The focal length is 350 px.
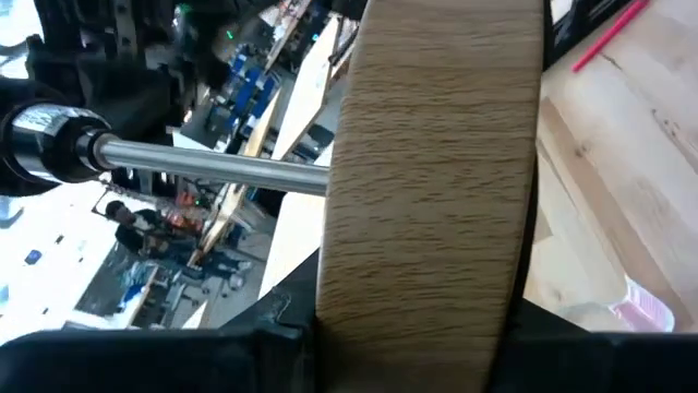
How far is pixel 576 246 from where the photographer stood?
47.7cm

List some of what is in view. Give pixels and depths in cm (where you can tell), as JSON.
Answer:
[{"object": "socket", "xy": [49, 143]}, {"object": "disc", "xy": [436, 186], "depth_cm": 6.0}, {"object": "stem", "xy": [208, 168]}]

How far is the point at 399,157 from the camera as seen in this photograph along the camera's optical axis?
0.198 ft

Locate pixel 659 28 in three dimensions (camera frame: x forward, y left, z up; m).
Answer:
(0.517, -0.454, 0.252)

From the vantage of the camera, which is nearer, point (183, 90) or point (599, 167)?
point (183, 90)

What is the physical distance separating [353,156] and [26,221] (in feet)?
15.564

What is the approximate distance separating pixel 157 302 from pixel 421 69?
455.6cm

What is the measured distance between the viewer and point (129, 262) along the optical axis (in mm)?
3774

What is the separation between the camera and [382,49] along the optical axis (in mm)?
63

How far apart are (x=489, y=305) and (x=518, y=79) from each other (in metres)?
0.038

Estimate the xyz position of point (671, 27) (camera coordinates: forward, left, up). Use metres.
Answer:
(0.502, -0.457, 0.246)

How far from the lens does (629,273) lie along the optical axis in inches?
16.14

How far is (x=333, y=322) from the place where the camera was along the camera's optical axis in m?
0.060

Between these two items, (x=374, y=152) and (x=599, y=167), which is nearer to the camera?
(x=374, y=152)

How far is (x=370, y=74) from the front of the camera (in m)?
0.062

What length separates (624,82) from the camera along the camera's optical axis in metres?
0.525

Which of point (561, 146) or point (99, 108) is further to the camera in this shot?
point (561, 146)

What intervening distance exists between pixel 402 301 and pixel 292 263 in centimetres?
134.4
